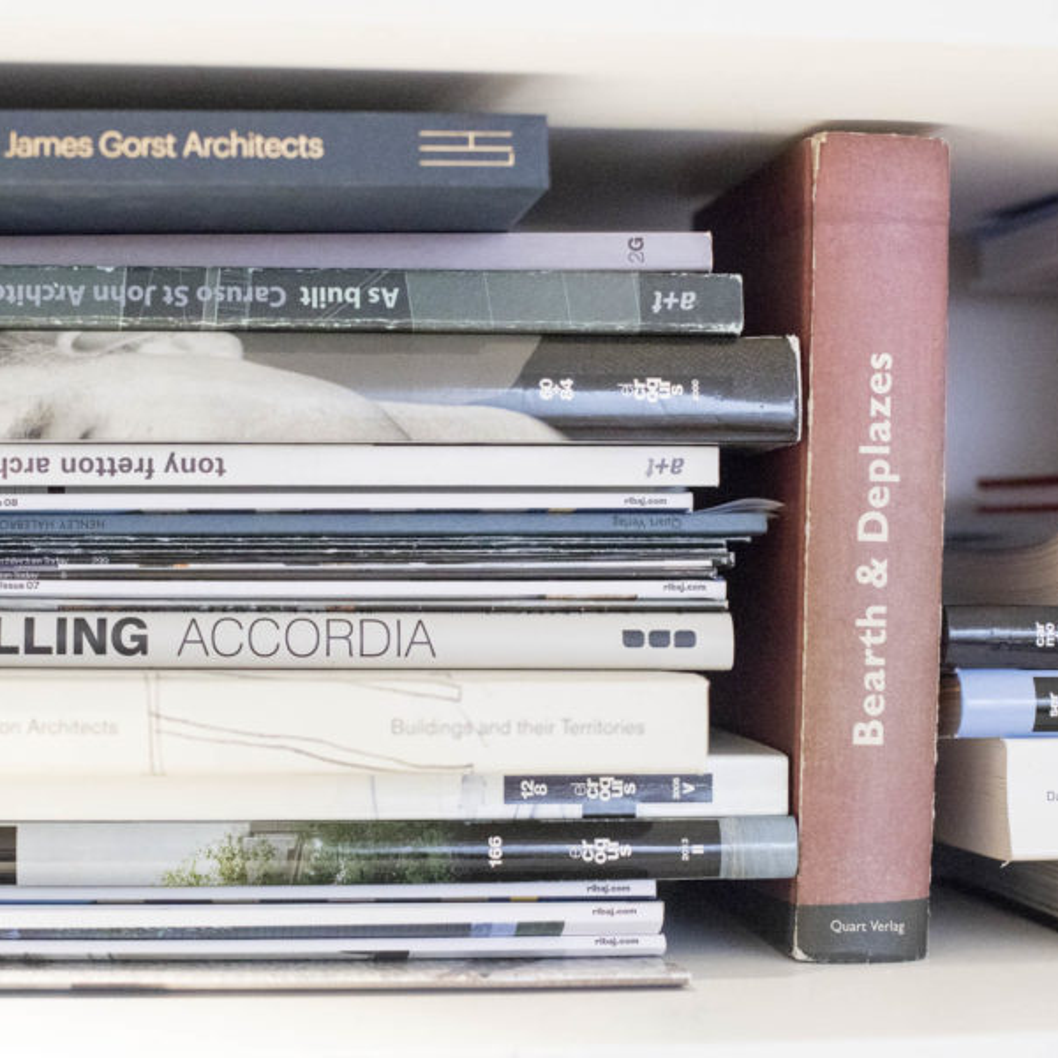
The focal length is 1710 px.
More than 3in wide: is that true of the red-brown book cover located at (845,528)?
No.

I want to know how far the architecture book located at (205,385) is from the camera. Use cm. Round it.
About 50cm.

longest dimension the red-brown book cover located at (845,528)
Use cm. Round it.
About 25cm.

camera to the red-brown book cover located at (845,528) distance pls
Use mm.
About 504mm.

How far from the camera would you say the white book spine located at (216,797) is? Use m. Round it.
About 0.50m.

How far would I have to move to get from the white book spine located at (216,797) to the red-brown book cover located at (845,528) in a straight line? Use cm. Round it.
About 20cm.

